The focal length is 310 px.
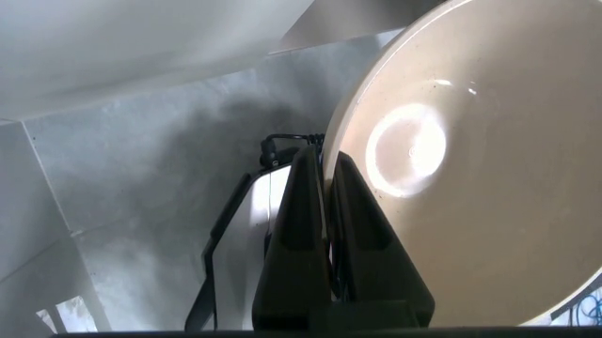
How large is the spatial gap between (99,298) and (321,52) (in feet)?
2.330

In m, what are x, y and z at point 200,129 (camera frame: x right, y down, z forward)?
(-0.201, -0.092, 0.628)

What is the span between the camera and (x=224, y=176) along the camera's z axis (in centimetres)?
68.1

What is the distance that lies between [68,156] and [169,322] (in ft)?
1.368

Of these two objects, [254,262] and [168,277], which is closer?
[254,262]

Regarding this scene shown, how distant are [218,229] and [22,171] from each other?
33.8 centimetres

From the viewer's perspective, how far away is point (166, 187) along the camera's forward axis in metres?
0.632

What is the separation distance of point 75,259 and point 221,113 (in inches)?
15.90

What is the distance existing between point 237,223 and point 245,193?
0.051 metres

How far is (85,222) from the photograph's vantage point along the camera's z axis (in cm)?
59.6

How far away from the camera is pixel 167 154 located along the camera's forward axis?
0.617m

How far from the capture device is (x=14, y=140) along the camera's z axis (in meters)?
0.500

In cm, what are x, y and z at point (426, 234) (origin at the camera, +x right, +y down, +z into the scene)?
(7.6, 3.6, 18.2)

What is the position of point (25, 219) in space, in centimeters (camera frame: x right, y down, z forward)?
(-42.9, 7.2, 47.5)

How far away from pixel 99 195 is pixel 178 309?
308mm

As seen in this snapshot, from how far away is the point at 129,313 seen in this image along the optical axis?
652mm

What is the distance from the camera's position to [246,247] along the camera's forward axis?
1.627 ft

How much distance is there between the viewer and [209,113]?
626 millimetres

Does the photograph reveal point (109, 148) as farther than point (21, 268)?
Yes

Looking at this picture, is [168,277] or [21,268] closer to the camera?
[21,268]

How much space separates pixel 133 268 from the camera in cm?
63.9
